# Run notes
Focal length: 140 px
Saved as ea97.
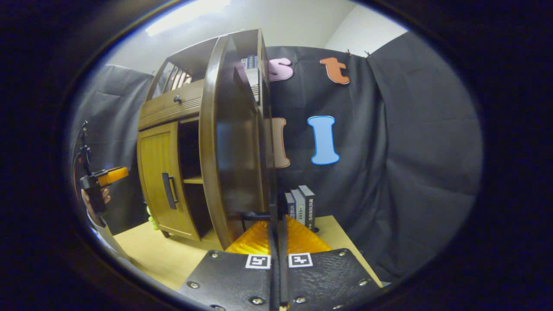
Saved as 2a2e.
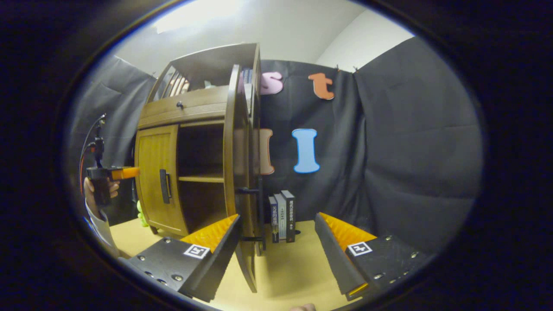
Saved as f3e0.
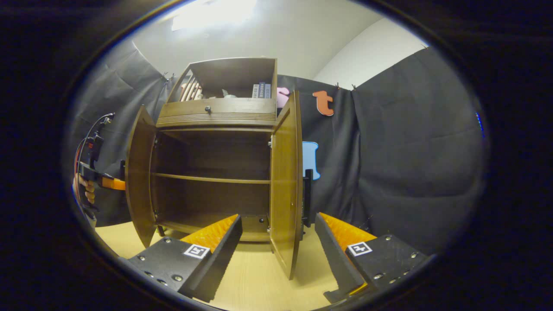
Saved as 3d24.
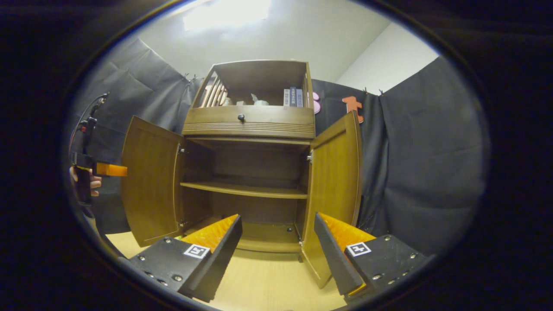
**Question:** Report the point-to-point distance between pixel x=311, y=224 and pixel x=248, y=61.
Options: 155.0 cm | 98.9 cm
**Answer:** 98.9 cm

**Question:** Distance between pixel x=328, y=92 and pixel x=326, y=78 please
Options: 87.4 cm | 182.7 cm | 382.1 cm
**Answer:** 182.7 cm

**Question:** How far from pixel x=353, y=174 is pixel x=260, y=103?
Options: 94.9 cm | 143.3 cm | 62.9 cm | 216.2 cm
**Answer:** 62.9 cm

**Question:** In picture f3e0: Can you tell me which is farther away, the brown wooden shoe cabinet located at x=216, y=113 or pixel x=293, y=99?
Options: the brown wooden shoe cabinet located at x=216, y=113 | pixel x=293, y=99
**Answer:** the brown wooden shoe cabinet located at x=216, y=113

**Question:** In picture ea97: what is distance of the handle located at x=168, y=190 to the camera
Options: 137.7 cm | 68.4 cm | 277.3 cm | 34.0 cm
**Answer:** 34.0 cm

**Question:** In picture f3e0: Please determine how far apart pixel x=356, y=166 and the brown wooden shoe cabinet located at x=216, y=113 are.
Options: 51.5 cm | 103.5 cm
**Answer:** 103.5 cm

